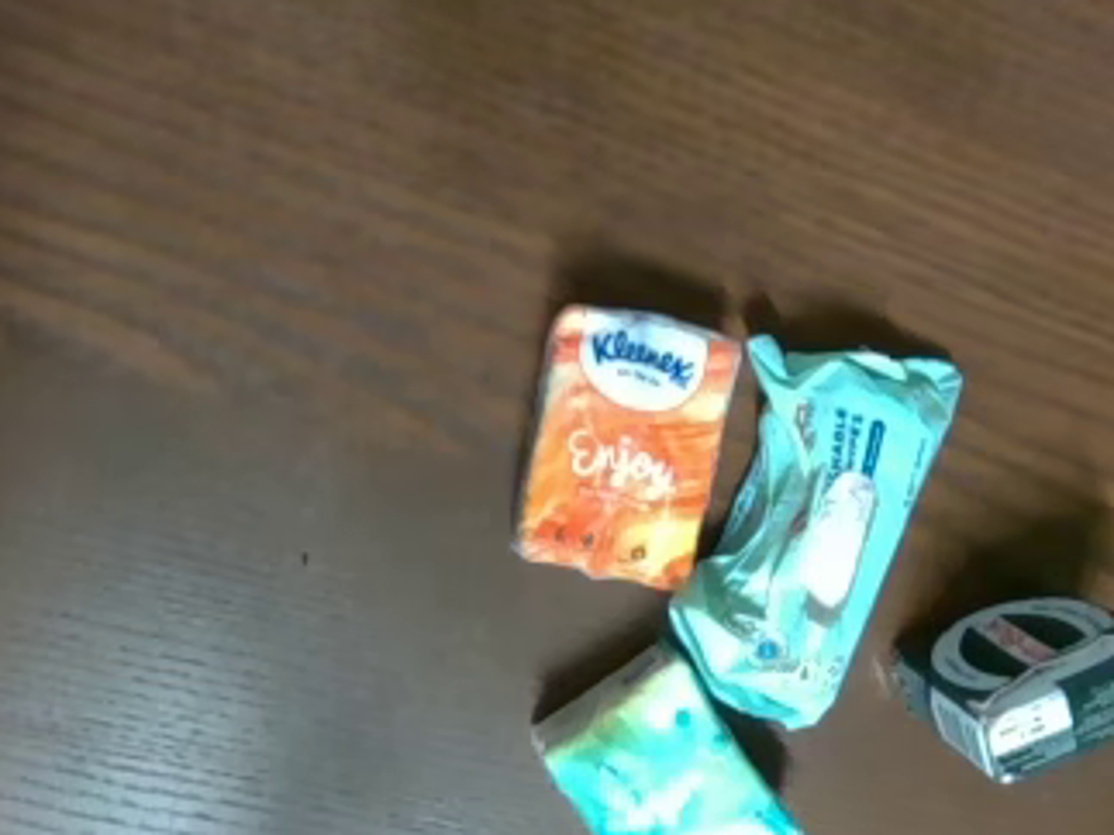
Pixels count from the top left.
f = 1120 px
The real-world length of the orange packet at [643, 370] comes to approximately 75 millimetres.
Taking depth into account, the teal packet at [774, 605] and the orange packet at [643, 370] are 78 millimetres apart.
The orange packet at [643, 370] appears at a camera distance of 313 millimetres.
